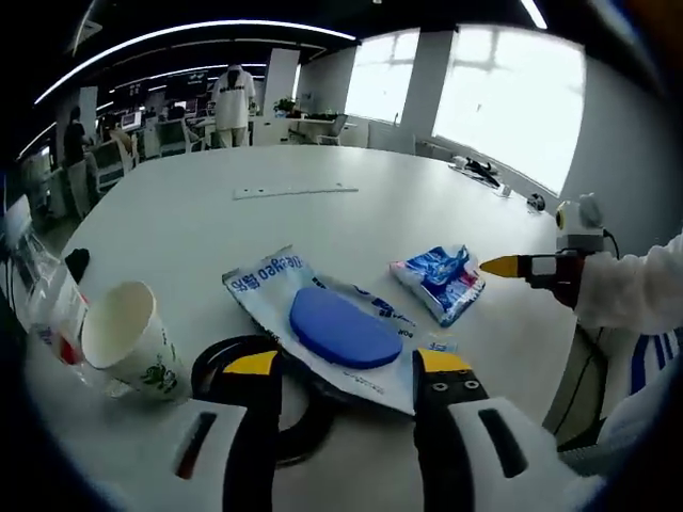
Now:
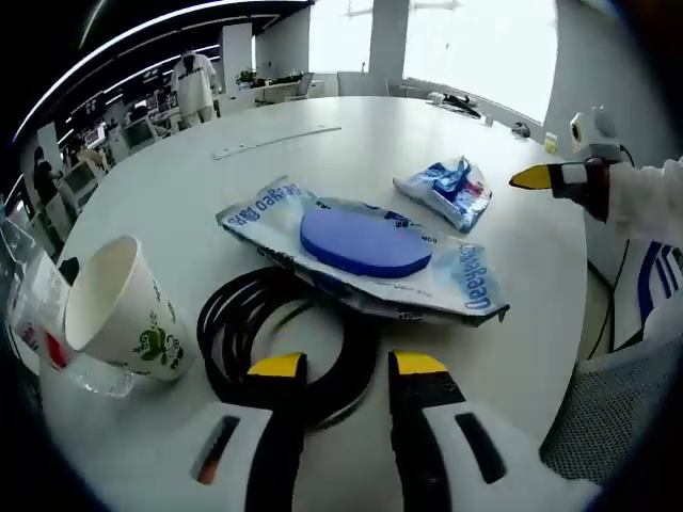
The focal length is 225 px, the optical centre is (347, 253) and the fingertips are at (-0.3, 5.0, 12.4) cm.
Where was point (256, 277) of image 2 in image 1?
[245, 340]
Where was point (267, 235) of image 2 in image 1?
[261, 306]
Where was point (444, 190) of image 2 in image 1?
[434, 283]
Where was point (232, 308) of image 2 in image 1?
[222, 363]
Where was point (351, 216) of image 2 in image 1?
[341, 298]
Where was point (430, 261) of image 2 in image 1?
[399, 356]
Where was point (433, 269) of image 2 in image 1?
[399, 364]
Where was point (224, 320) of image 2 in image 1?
[214, 370]
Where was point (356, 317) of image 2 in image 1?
[320, 395]
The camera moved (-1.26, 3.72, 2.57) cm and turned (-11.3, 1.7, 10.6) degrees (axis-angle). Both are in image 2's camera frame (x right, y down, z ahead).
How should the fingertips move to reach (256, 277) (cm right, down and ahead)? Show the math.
Match in image 1: (245, 340)
Lens distortion: too large to triangulate
Estimated depth ≈ 15.5 cm
Right of the camera ≈ -6.6 cm
Down from the camera ≈ 1.8 cm
Offset = (right, down, depth) - fingertips = (-6.6, 1.8, 15.5) - (-0.3, 5.0, 12.4) = (-6.3, -3.2, 3.1) cm
Between the fingers? no
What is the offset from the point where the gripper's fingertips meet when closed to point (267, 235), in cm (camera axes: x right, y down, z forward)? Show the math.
Match in image 1: (261, 306)
Lens distortion: too large to triangulate
Estimated depth ≈ 16.2 cm
Right of the camera ≈ -6.0 cm
Down from the camera ≈ -1.4 cm
Offset = (right, down, depth) - fingertips = (-6.0, -1.4, 16.2) - (-0.3, 5.0, 12.4) = (-5.7, -6.4, 3.8) cm
Between the fingers? no
